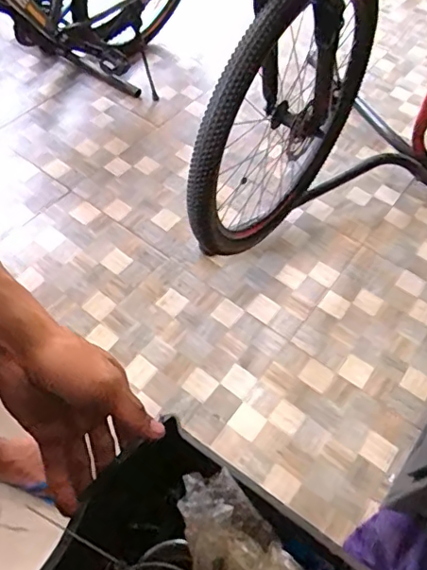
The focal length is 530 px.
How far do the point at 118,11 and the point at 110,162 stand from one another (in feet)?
2.044

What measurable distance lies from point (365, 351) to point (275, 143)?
1.899ft

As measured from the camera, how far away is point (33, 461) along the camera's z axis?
1100 millimetres

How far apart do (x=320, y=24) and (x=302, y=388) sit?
0.816 m

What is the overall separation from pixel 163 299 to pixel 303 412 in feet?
1.458

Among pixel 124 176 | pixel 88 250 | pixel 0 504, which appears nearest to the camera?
pixel 0 504

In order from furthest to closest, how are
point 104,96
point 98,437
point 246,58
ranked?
point 104,96 > point 246,58 > point 98,437

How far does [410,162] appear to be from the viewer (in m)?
1.640

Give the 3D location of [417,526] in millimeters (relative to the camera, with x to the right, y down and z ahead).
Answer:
(373, 436, 1042)

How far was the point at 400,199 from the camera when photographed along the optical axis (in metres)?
1.717

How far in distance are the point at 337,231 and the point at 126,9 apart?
44.14 inches

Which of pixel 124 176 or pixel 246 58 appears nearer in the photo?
pixel 246 58

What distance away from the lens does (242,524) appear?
1.426ft

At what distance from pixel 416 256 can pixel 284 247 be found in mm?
382

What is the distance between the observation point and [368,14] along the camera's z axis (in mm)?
1076

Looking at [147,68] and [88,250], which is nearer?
[88,250]

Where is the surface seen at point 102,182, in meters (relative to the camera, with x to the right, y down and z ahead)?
(-0.344, -0.318, 1.622)

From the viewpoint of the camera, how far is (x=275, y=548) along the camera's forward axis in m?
0.389

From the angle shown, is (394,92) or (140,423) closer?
(140,423)

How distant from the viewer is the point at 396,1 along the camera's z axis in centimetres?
226.4

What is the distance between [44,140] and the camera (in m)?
1.731

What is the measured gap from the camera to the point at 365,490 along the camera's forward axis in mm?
1175

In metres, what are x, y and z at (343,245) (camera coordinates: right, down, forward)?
(0.380, -0.120, 1.561)
